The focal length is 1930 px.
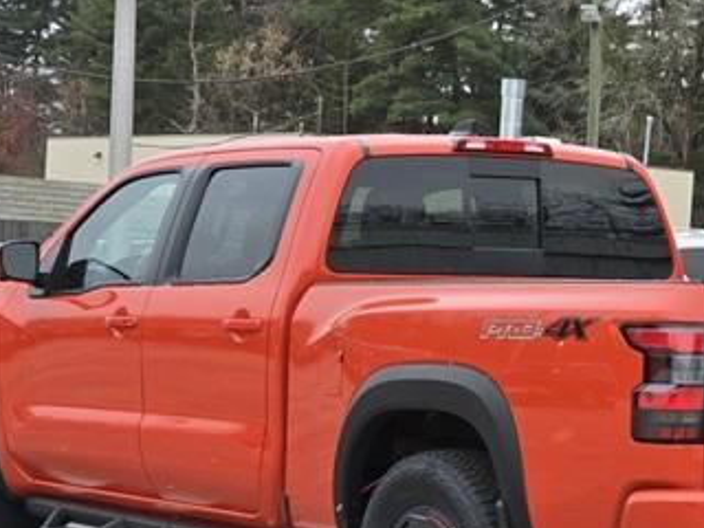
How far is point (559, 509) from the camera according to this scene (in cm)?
575

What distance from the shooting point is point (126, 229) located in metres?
8.13

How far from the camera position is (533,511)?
5.80 meters

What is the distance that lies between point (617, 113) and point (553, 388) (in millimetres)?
56222

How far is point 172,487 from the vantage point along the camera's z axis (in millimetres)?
7484

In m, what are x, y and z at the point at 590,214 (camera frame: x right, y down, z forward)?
(0.96, -0.20, 7.76)

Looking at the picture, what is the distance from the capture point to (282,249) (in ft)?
23.4

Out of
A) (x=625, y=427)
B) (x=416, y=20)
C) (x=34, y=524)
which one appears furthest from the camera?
(x=416, y=20)

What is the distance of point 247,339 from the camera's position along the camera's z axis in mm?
7077

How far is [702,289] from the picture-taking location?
5.56m

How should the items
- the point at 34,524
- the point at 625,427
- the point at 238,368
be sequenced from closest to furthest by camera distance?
the point at 625,427 < the point at 238,368 < the point at 34,524

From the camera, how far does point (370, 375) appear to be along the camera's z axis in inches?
255

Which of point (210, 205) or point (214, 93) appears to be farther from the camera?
point (214, 93)

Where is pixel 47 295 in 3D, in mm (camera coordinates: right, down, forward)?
(-1295, 137, 8311)

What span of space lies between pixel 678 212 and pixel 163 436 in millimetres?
42434

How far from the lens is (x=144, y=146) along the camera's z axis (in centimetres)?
4966

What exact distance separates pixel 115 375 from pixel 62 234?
0.93 meters

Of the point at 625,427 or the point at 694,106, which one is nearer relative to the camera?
the point at 625,427

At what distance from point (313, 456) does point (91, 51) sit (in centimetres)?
7008

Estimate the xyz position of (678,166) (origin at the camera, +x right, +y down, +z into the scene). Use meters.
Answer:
(10.65, -3.20, 62.77)

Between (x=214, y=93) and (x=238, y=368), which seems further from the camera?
(x=214, y=93)

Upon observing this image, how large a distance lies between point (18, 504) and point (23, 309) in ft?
2.93

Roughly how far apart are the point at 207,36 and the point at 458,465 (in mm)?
67801
